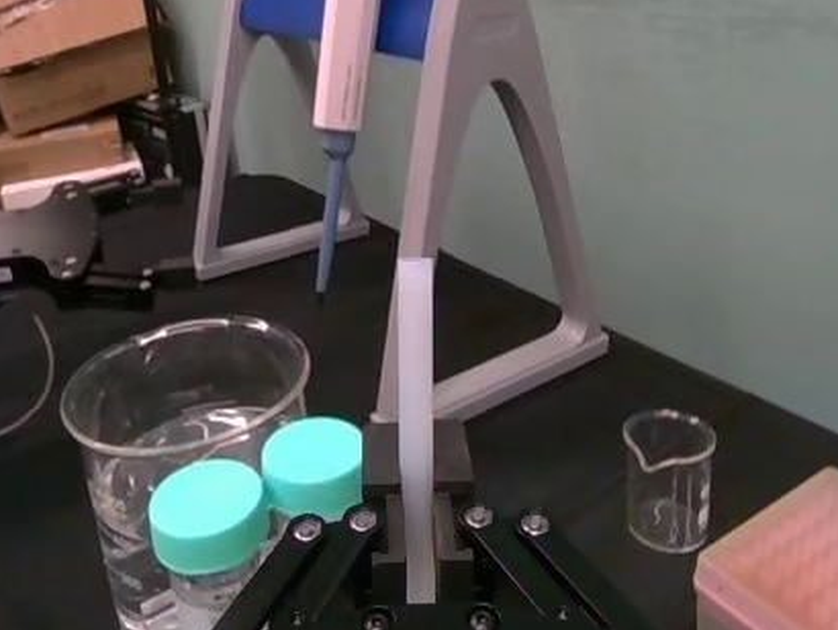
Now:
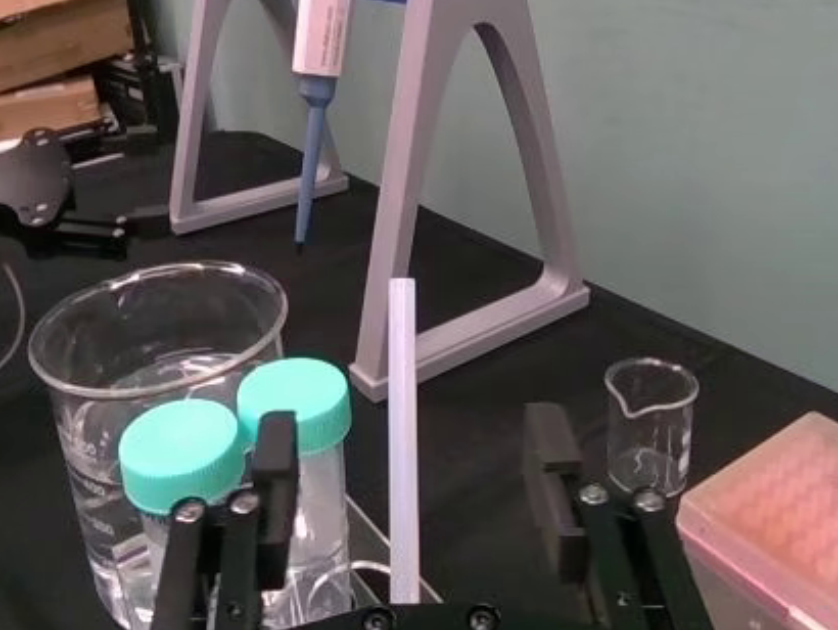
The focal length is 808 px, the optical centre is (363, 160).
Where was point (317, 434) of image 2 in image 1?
[338, 495]
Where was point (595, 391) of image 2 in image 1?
[613, 444]
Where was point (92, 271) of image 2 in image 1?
[120, 323]
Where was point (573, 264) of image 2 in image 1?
[591, 311]
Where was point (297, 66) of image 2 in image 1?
[318, 121]
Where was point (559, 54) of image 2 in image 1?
[576, 96]
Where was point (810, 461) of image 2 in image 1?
[828, 518]
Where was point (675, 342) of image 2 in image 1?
[693, 392]
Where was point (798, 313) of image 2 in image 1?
[821, 356]
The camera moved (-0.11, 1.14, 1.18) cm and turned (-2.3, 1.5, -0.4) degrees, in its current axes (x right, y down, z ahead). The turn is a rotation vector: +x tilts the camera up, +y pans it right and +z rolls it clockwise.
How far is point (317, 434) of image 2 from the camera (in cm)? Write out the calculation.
Same point in image 1: (338, 495)
Lens distortion: small
Without the rotation = (338, 495) rotated by (2.3, -1.5, 0.4) degrees = (315, 458)
Parallax in y = 458 - 434 = 24 px
Pixels from centre = 458 - 160 = 298 px
Depth = (focal length * move down - pixels from centre * move ahead) / parallax = (808 * 1.14 - 298 * 1.18) / 24 = (921.12 - 351.64) / 24 = 569.48 / 24 = 23.7 cm
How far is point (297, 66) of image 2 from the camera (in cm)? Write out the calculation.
Same point in image 1: (318, 121)
Lens distortion: small
Without the rotation = (318, 121) rotated by (2.3, -1.5, 0.4) degrees = (297, 88)
Parallax in y = 88 - 66 = 22 px
Pixels from centre = 88 - 160 = -72 px
Depth = (focal length * move down - pixels from centre * move ahead) / parallax = (808 * 1.14 - (-72) * 1.18) / 22 = (921.12 - (-84.96)) / 22 = 1006.08 / 22 = 45.7 cm
